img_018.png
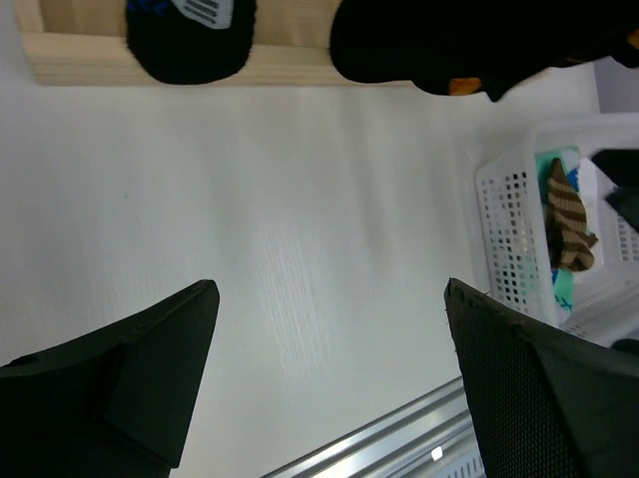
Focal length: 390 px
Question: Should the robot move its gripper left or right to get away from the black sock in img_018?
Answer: Right.

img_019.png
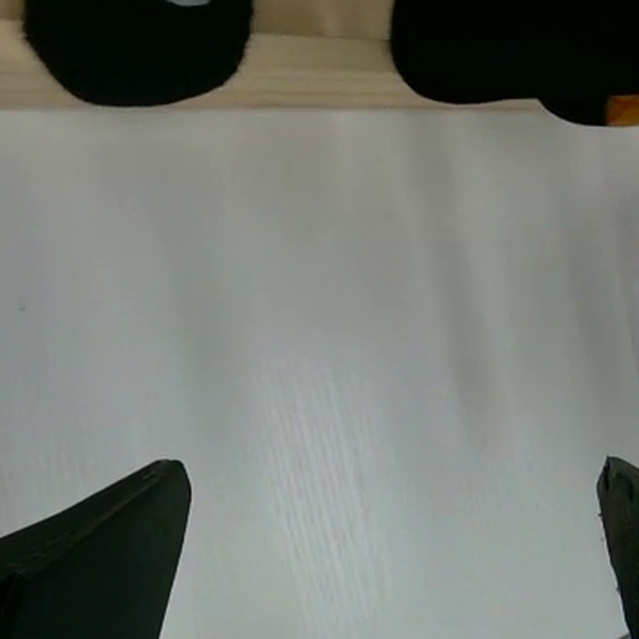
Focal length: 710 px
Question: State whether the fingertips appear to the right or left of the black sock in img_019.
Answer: Right.

